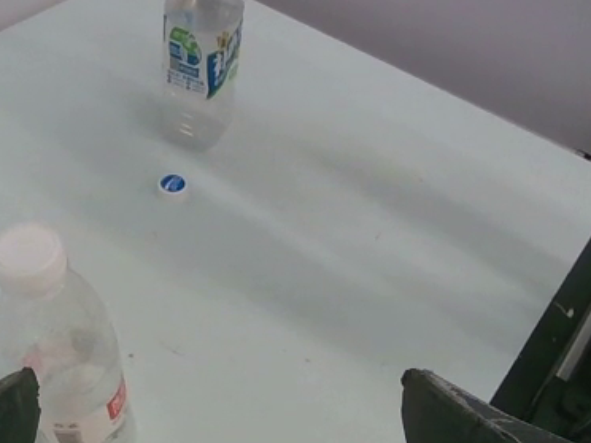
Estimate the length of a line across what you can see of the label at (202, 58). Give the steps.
True size ≈ 6.9 cm
Endpoints: (166, 57), (237, 60)
Apparent size = √((237 − 166)² + (60 − 57)²) = 71 px
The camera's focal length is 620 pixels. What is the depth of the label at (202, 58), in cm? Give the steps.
Depth = focal length × true size / apparent size = 620 × 6.9 / 71 = 60.3 cm
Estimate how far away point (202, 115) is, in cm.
62.9
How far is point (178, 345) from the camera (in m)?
0.519
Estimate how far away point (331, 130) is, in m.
0.701
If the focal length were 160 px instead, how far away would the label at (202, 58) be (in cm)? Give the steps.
Depth = focal length × true size / apparent size = 160 × 6.9 / 71 = 15.5 cm
